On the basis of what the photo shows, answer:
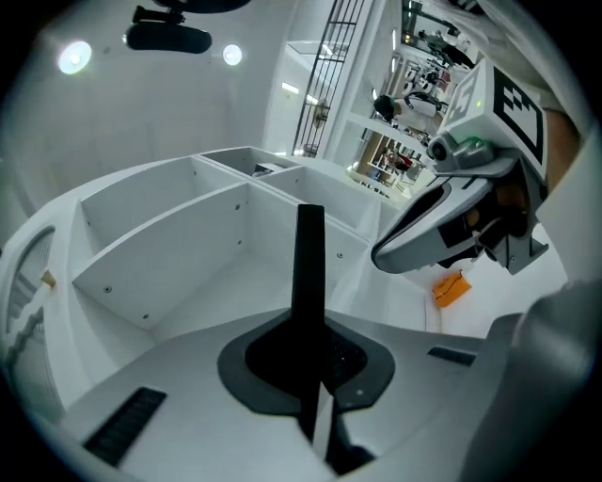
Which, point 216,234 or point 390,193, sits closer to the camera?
point 216,234

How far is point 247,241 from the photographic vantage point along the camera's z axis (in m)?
0.467

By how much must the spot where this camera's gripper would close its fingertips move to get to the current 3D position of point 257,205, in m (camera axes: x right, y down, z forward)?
(-0.121, -0.142, 0.244)

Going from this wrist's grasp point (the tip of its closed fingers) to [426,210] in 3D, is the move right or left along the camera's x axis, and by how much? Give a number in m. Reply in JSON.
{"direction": "right", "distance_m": 0.116}

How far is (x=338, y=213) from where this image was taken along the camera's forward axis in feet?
1.871

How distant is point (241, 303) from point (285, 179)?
41.9 centimetres

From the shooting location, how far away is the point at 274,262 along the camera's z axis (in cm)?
45.5

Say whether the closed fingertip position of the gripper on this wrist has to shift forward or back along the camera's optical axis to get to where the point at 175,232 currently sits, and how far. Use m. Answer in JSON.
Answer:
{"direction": "forward", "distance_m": 0.105}

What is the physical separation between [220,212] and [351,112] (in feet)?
14.728

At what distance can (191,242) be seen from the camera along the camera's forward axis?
0.857ft

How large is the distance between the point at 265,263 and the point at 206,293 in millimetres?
204

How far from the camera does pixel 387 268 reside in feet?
0.350

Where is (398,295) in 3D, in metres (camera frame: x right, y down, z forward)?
(0.387, 0.220, 0.476)

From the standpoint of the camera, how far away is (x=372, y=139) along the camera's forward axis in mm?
3720

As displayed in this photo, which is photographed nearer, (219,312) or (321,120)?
(219,312)

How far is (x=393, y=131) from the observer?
8.687 feet

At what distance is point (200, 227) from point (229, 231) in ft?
0.320

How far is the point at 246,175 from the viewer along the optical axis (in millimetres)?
357

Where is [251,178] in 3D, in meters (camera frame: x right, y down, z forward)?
(-0.130, -0.163, 0.348)

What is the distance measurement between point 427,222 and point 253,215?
0.379 m

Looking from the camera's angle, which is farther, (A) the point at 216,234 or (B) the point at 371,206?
(B) the point at 371,206

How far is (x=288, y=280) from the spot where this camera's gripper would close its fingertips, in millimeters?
339

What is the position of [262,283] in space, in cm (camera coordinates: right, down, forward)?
(-11.3, 13.3, 40.8)

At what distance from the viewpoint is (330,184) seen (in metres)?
0.521

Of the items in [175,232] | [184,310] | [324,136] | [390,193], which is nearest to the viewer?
[175,232]

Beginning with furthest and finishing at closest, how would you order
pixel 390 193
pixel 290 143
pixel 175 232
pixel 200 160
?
pixel 290 143, pixel 390 193, pixel 200 160, pixel 175 232

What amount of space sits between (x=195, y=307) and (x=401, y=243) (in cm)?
44.4
